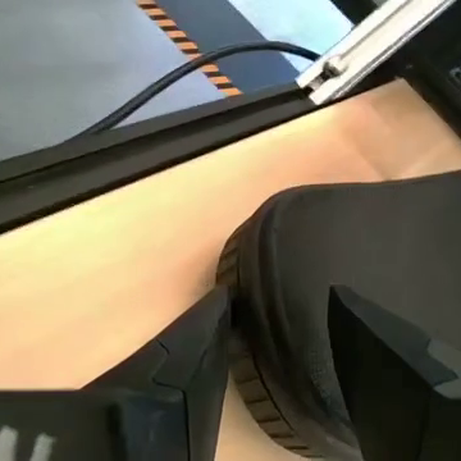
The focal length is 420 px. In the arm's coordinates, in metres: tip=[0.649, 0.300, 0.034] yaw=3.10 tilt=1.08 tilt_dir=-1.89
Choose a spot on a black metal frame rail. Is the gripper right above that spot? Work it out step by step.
Black metal frame rail: at (59, 173)
Going straight down, the gripper lands at: (274, 311)
Offset right in the picture ≈ -0.064 m
Offset up in the picture ≈ 0.045 m
Picture right, in the arm's axes = (cos(yaw), sin(yaw)) = (cos(3.10), sin(3.10)) = (-0.999, 0.042)
Picture up, in the arm's axes = (-sin(yaw), cos(yaw)) = (-0.042, -0.999)
Move = offset right · picture right + offset up · picture up = -0.064 · (-0.999, 0.042) + 0.045 · (-0.042, -0.999) = (0.062, -0.048) m
Target = tip + move = (0.649, 0.300) + (0.062, -0.048) = (0.711, 0.252) m
Distance to move = √(0.062² + (-0.048)²) = 0.078 m
Lined up (within 0.02 m)? 0.078 ≥ 0.02, so no
